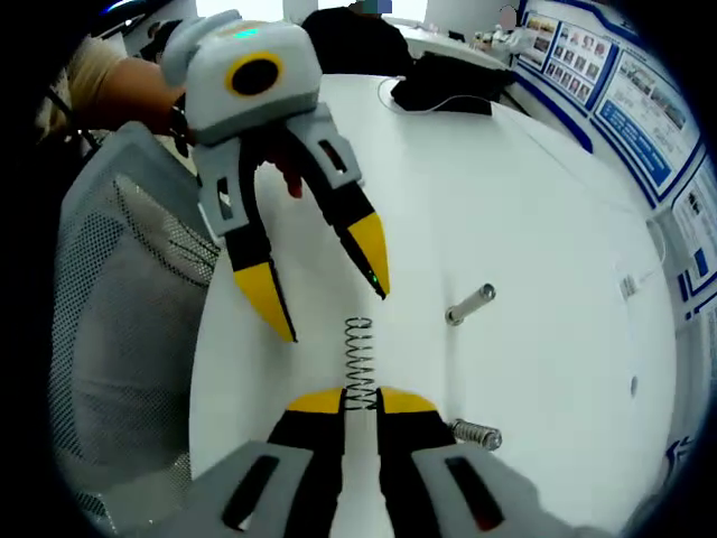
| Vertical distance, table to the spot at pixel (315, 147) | 9.8 centimetres |
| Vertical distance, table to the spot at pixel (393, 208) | 0.0 centimetres |
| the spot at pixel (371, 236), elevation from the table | 6.9 centimetres |
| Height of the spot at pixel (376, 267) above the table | 6.0 centimetres |
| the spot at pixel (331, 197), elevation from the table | 8.1 centimetres |
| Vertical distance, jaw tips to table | 4.2 centimetres |
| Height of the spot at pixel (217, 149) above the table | 11.2 centimetres |
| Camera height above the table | 18.1 centimetres |
